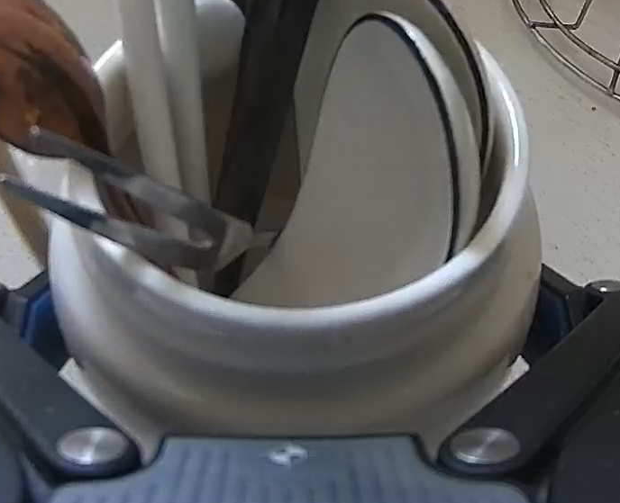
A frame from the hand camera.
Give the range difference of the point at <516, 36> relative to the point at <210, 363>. around 8.2 inches
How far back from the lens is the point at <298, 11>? around 3.3 inches
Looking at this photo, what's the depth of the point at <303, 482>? around 2.2 inches
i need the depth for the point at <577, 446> around 2.3 inches
